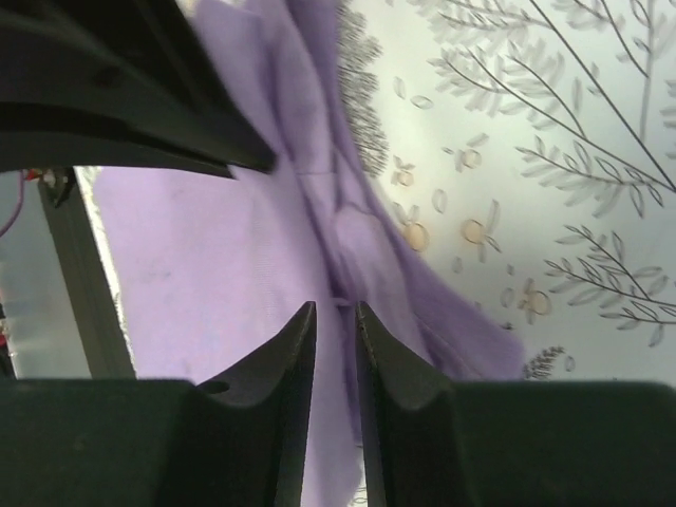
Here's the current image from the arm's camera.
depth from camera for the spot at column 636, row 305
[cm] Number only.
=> 12.4
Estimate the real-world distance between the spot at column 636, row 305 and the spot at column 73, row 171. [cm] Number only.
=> 47.8
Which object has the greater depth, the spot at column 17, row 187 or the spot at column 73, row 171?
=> spot at column 17, row 187
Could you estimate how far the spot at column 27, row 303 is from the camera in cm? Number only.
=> 61.7
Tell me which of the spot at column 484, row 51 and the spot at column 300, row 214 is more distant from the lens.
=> spot at column 300, row 214
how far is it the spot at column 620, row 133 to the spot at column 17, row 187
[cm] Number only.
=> 68.1
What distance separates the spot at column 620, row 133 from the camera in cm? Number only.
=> 12.0
